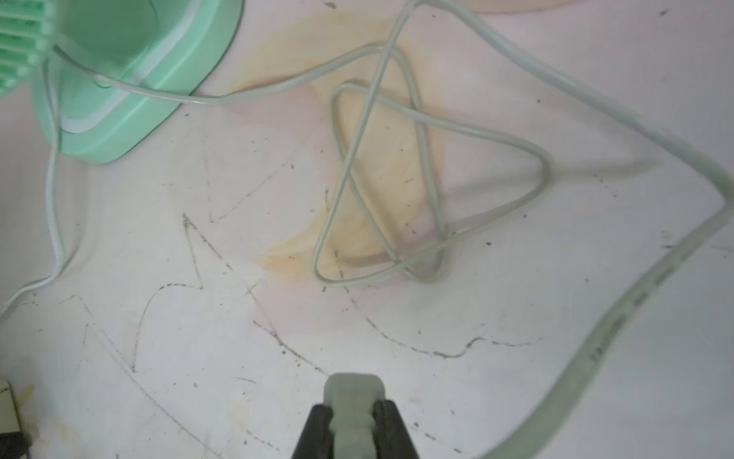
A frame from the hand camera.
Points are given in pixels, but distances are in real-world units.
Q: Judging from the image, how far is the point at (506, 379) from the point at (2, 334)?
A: Around 37.3 centimetres, point to point.
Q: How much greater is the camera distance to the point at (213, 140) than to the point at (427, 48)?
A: Estimated 3.4 centimetres.
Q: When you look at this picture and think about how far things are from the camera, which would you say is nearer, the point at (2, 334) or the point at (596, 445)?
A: It looks like the point at (596, 445) is nearer.
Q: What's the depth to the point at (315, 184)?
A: About 18.5 centimetres.
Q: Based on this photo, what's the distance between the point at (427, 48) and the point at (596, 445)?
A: roughly 18.4 centimetres
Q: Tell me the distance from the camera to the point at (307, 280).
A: 17.8 centimetres, roughly.
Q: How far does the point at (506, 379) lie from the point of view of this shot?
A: About 14.4 centimetres from the camera.
